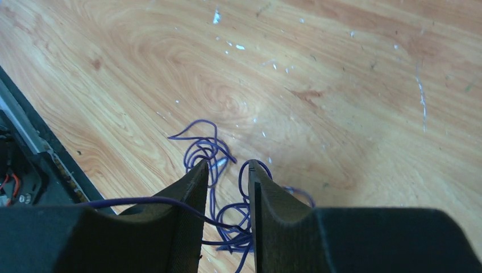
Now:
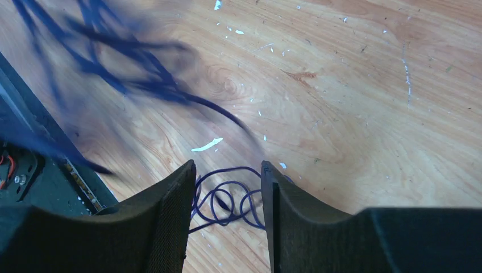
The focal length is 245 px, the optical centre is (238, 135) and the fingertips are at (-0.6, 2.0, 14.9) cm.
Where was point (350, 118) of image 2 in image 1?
[361, 141]
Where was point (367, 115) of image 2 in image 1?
[378, 137]
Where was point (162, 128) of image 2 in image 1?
[164, 148]
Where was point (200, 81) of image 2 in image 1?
[201, 99]
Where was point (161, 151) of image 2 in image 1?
[164, 172]
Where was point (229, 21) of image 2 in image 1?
[229, 35]
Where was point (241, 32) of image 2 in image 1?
[241, 47]
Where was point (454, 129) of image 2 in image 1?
[475, 155]
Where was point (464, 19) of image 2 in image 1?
out of view
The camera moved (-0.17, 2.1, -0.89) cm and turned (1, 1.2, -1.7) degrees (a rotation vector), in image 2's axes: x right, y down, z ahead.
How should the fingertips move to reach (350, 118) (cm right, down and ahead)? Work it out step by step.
In image 1: (361, 141)
Lens distortion: small
Without the rotation = (361, 141) rotated by (-1, -1.2, 1.7) degrees = (354, 149)
Parallax in y = 149 − 118 = 31 px
Pixels from centre = 149 − 135 = 14 px
Depth = (focal length × move down − pixels from centre × move ahead) / parallax = (245 × 2.1 − 14 × (-0.89)) / 31 = (514.5 − (-12.46)) / 31 = 526.96 / 31 = 17.0 cm
Right of the camera = (x − centre x) × depth / focal length = (350 − 238) × 17.0 / 245 = 7.8 cm
Down from the camera = (y − centre y) × depth / focal length = (118 − 135) × 17.0 / 245 = -1.2 cm
Offset = (right, down, depth) − fingertips = (7.8, -1.2, 17.0) − (-0.6, 2.0, 14.9) = (8.4, -3.2, 2.1) cm
Between the fingers? no
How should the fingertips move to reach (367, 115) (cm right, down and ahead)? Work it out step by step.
In image 1: (378, 137)
Lens distortion: small
Without the rotation = (378, 137) rotated by (-1, -1.2, 1.7) degrees = (371, 145)
Parallax in y = 145 − 115 = 30 px
Pixels from centre = 145 − 135 = 10 px
Depth = (focal length × move down − pixels from centre × move ahead) / parallax = (245 × 2.1 − 10 × (-0.89)) / 30 = (514.5 − (-8.9)) / 30 = 523.4 / 30 = 17.4 cm
Right of the camera = (x − centre x) × depth / focal length = (367 − 238) × 17.4 / 245 = 9.2 cm
Down from the camera = (y − centre y) × depth / focal length = (115 − 135) × 17.4 / 245 = -1.4 cm
Offset = (right, down, depth) − fingertips = (9.2, -1.4, 17.4) − (-0.6, 2.0, 14.9) = (9.8, -3.4, 2.5) cm
Between the fingers? no
